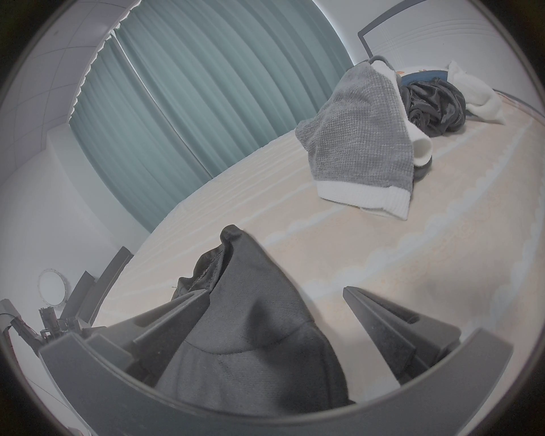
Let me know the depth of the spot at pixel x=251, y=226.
0.221m
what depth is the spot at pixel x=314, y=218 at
0.161m
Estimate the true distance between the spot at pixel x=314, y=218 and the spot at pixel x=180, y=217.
0.711m
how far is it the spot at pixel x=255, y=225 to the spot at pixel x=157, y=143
1.782m
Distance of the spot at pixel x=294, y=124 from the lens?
1.182m
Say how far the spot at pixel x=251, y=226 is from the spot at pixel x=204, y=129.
1.432m
